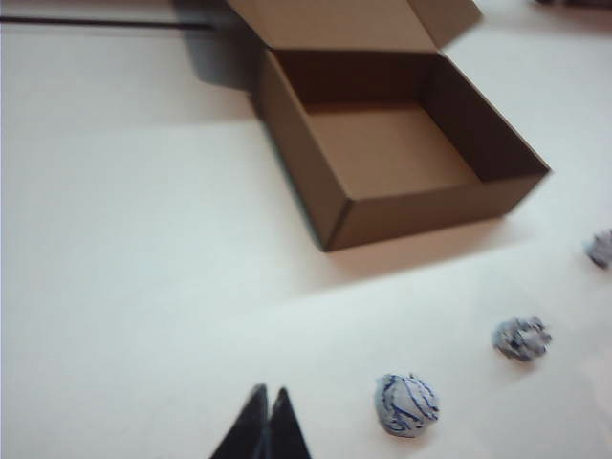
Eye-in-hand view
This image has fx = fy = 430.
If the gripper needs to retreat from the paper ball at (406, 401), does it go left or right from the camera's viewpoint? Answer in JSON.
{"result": "left"}
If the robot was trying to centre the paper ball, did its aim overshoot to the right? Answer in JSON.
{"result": "no"}
